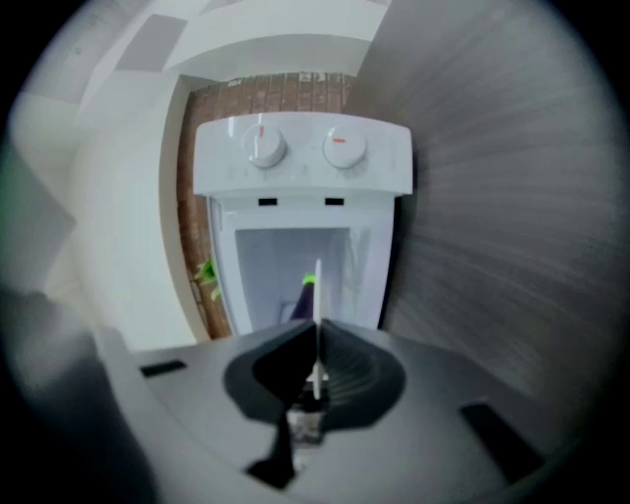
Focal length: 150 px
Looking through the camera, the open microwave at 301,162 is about 13cm away.
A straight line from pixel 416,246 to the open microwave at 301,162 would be 16cm long.
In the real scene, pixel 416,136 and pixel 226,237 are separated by 27cm, point to point.
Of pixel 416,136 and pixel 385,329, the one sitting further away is pixel 385,329.
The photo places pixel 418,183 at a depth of 15cm.
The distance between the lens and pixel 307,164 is 13cm.
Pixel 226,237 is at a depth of 17cm.
